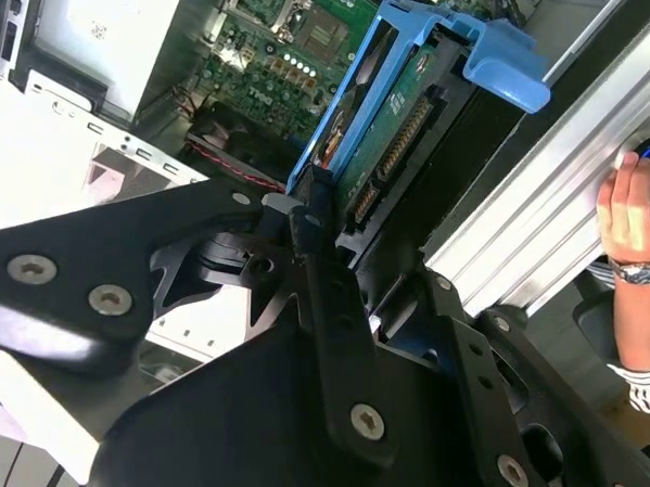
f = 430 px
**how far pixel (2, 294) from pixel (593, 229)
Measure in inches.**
24 in

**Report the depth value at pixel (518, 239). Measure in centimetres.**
55 cm

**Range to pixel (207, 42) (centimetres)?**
42 cm

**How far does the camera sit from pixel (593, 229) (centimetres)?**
54 cm

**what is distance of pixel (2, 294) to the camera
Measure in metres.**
0.06 m

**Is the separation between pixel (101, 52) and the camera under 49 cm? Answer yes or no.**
yes

